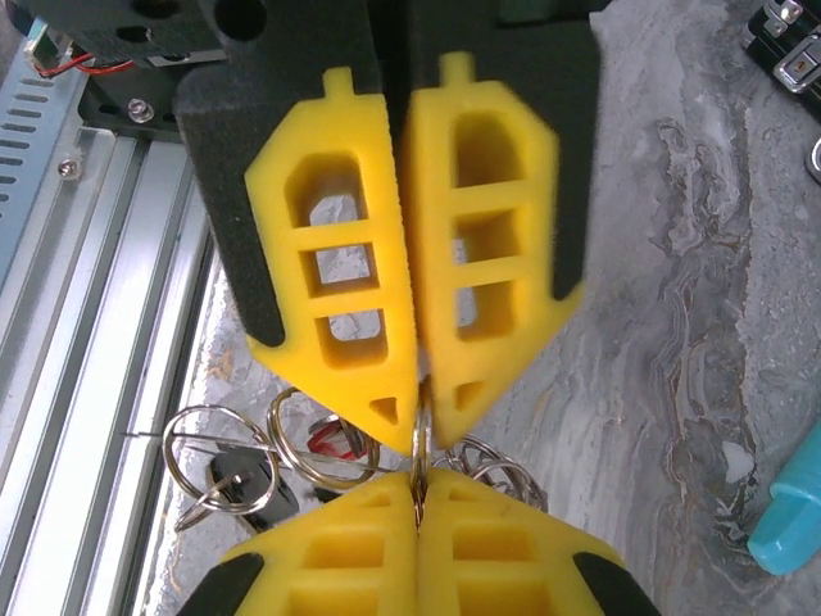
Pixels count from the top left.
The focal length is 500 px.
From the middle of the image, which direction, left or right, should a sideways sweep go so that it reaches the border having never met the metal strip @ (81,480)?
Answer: Right.
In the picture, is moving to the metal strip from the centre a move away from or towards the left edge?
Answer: Towards.
